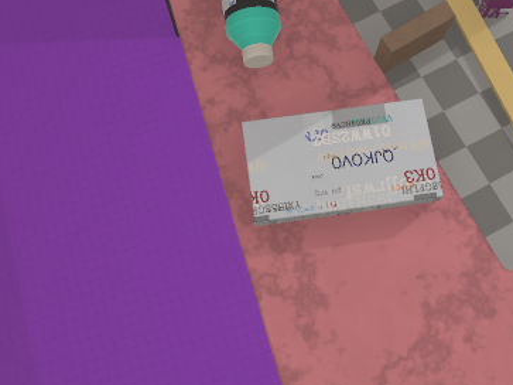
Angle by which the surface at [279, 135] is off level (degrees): 0 degrees
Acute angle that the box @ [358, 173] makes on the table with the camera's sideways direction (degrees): 8 degrees
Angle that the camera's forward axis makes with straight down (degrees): 13 degrees
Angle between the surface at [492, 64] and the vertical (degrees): 89 degrees
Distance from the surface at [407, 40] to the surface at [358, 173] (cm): 14 cm
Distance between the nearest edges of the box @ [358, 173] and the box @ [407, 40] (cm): 4 cm
